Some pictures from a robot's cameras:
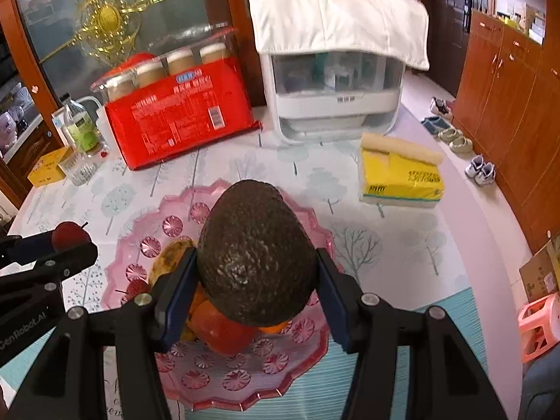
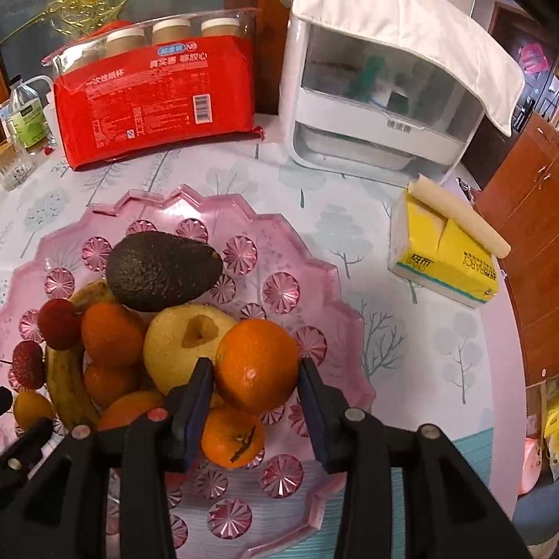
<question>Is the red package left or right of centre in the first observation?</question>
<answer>Left</answer>
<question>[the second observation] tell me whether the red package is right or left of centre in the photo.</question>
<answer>Left</answer>
